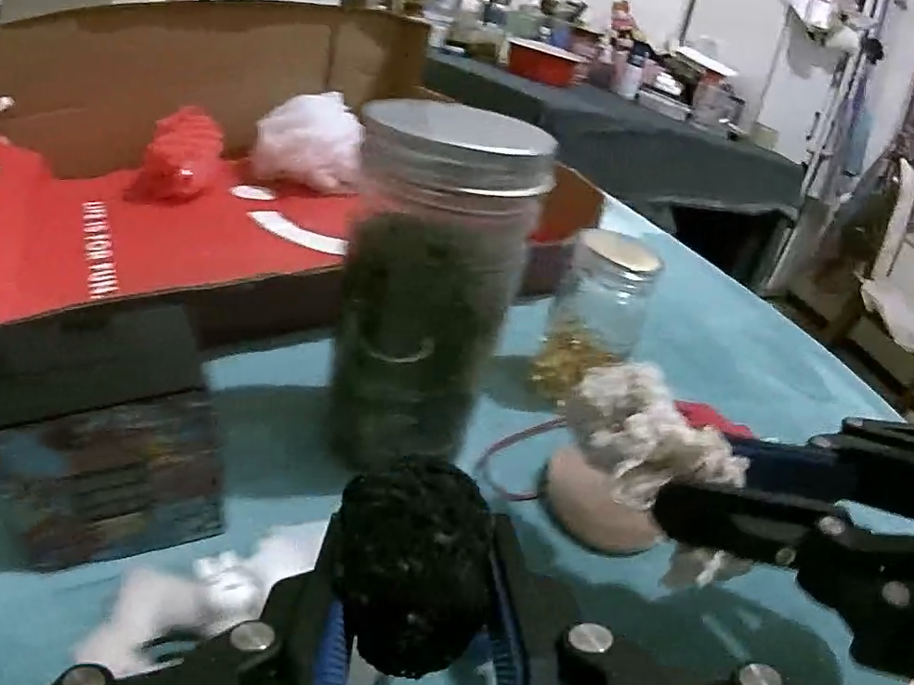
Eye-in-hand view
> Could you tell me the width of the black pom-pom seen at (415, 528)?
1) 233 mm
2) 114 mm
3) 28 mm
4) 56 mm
3
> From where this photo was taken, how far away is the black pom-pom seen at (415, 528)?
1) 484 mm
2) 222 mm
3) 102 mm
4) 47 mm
3
